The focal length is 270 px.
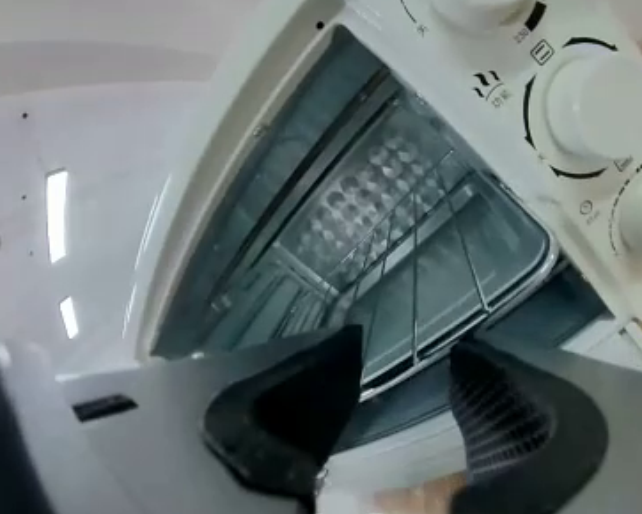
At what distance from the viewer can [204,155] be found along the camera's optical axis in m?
0.114

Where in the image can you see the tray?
(506, 272)

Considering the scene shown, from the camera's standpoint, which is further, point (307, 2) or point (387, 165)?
point (387, 165)

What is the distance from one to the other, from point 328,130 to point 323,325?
0.317 m

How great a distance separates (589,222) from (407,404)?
22.3 centimetres

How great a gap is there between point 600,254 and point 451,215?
24.2 centimetres

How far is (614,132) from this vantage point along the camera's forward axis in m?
0.045

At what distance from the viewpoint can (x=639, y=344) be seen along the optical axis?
3.06 inches

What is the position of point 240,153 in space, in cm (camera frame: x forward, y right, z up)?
(11.7, -3.8, 4.4)

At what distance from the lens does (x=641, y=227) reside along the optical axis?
5.9 centimetres

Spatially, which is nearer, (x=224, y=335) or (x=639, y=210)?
(x=639, y=210)

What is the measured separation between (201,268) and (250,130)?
12.5 centimetres

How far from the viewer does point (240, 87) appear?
0.093 metres

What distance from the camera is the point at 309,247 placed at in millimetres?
431

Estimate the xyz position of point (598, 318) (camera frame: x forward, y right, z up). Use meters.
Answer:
(0.106, 0.159, -0.048)

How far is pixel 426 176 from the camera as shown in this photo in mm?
314

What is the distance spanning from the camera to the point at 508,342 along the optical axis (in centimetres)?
8.2

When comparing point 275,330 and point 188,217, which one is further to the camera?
point 275,330
